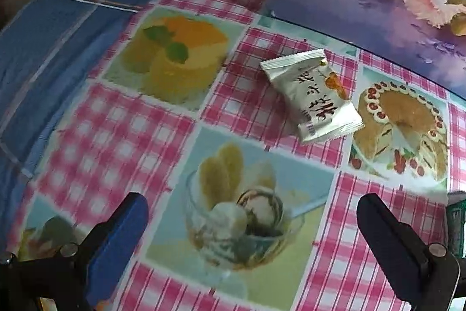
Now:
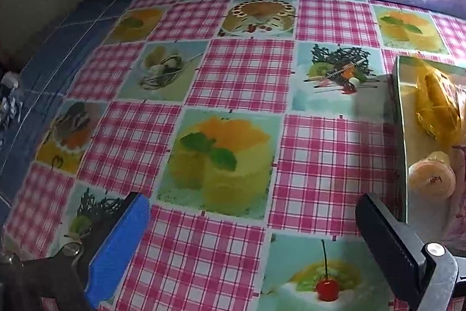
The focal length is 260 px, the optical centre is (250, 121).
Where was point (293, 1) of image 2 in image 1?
[442, 107]
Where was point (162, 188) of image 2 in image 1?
out of view
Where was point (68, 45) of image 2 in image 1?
[46, 42]
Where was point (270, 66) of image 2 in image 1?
hidden
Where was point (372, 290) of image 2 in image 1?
out of view
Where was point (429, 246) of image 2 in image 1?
on the gripper
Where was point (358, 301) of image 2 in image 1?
out of view
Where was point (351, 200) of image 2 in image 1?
out of view
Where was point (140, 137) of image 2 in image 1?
out of view
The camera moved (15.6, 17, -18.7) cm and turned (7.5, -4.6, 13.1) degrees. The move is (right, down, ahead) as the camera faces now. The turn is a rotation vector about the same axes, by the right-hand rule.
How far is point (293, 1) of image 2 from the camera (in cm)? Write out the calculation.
In image 1: (442, 107)
Lens distortion: too large to triangulate
Depth by eye ~ 40.9 cm
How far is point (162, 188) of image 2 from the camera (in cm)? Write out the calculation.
In image 1: out of view, so can't triangulate
Depth by eye ~ 25.3 cm
